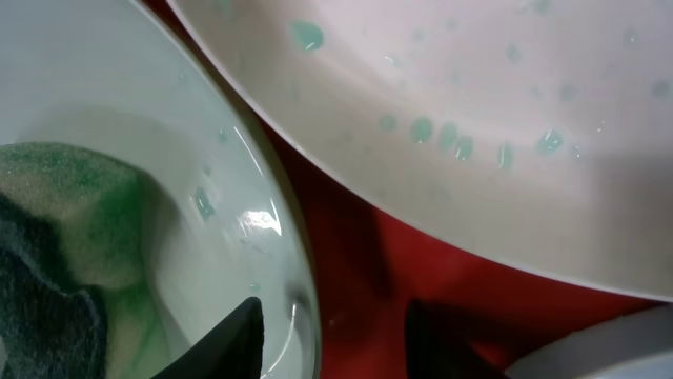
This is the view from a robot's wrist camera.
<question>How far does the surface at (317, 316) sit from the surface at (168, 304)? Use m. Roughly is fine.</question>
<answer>0.06 metres.</answer>
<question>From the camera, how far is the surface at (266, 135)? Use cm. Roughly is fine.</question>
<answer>8 centimetres.</answer>
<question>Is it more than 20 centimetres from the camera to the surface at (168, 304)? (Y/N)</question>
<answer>N.</answer>
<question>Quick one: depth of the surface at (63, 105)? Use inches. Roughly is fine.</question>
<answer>4 inches.</answer>
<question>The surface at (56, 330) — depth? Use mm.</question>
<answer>98 millimetres.</answer>
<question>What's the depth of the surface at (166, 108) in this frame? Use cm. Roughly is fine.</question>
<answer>9 centimetres.</answer>
